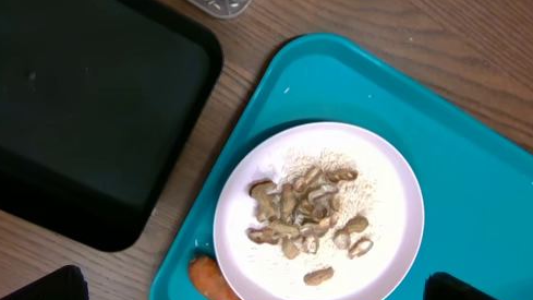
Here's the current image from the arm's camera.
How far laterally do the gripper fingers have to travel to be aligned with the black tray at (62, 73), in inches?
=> left by 6.0
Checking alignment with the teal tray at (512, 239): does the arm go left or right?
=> right
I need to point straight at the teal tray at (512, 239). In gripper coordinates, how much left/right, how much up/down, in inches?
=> right by 10.1 / down by 6.0
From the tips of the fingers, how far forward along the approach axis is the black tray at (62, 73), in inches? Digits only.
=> 8.3
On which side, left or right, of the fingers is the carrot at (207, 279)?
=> left
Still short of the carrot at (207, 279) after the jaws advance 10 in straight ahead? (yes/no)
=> No.
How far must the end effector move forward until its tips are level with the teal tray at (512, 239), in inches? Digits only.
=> 8.3
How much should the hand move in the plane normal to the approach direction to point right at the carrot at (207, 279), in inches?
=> left by 1.6 / down by 5.8
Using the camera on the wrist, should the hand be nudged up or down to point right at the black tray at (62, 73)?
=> up
